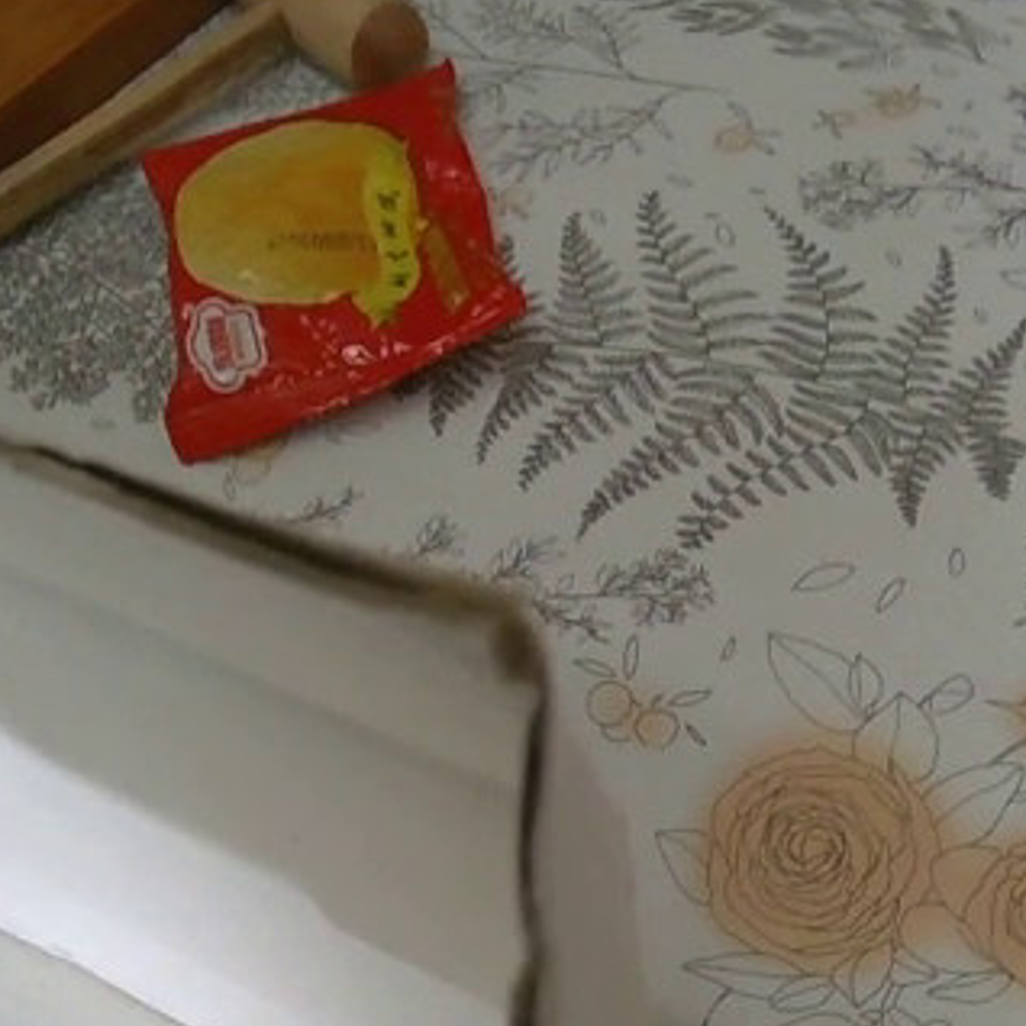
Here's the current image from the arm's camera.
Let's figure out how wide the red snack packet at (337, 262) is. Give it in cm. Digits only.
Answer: 7.8
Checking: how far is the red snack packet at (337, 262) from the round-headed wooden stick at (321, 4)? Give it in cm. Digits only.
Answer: 8.4
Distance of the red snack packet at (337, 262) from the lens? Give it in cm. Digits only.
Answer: 29.3
